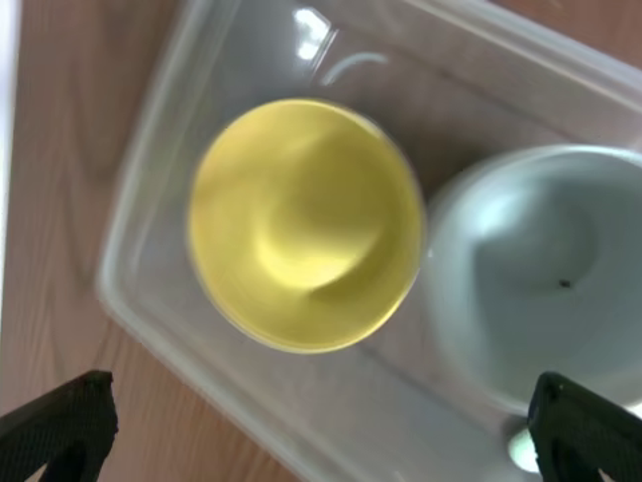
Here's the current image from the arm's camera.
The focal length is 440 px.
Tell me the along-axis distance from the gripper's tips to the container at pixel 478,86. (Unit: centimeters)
It's 16.6 centimeters.
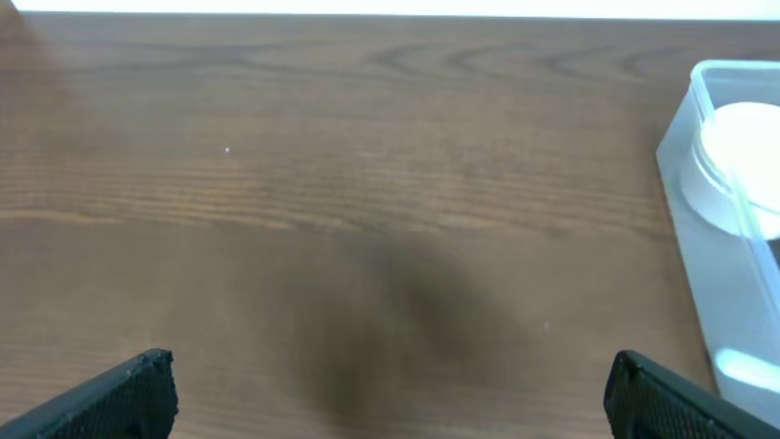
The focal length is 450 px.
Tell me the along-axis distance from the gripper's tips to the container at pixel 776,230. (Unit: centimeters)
It's 23.7 centimeters.
